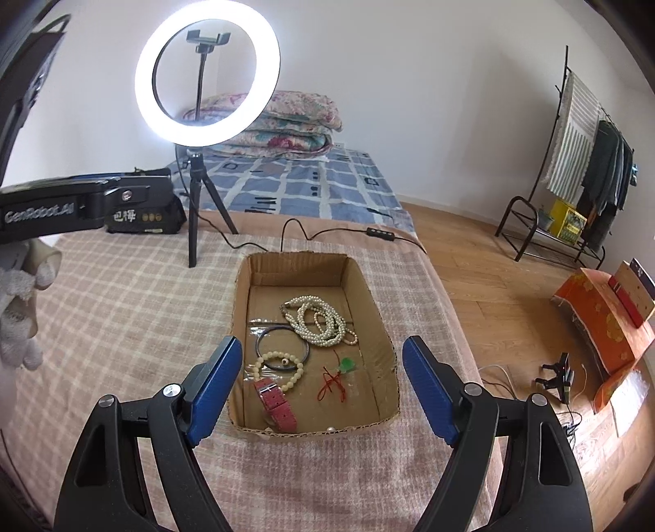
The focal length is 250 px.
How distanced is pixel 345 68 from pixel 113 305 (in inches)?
63.51

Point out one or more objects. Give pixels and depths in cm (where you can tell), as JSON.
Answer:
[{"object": "pearl necklace", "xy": [317, 321]}, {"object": "green pendant", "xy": [347, 364], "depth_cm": 30.9}, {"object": "dark bangle", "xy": [261, 336]}, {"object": "shallow cardboard box", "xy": [360, 307], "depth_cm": 35.4}, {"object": "cream bead bracelet", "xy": [295, 377]}, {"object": "tripod", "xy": [196, 170], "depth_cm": 38.4}]

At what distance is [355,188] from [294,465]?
871 millimetres

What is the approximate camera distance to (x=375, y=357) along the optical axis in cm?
29.8

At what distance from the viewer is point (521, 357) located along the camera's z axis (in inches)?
28.98

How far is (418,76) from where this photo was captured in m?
1.138

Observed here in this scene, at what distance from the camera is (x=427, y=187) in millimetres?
1634

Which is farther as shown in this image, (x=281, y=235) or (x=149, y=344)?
(x=281, y=235)

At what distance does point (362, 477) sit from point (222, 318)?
0.281 metres

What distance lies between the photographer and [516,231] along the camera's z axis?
5.500 feet

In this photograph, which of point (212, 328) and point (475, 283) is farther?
point (475, 283)

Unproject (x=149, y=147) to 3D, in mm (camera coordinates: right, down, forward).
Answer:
(-721, -516, 772)

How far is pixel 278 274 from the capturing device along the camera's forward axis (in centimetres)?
39.8

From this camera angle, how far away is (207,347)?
0.995 ft

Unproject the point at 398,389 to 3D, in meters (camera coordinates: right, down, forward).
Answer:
(0.077, 0.120, 0.229)

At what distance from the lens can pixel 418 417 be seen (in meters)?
0.261

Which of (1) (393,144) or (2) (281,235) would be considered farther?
(1) (393,144)

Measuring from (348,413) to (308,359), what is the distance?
8.7 centimetres
